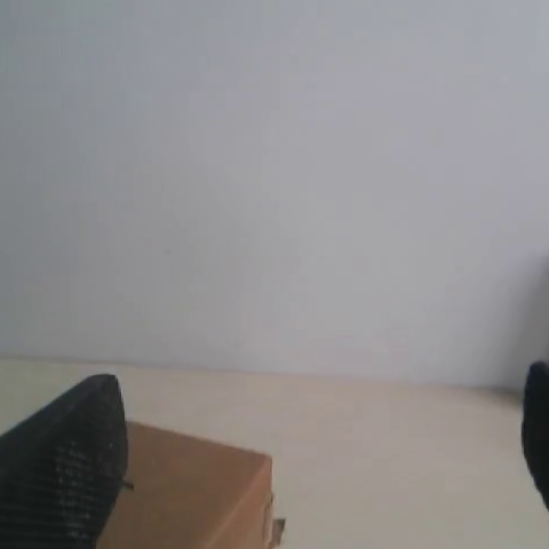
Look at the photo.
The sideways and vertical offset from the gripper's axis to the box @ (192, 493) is 79 mm to the left and 203 mm down.
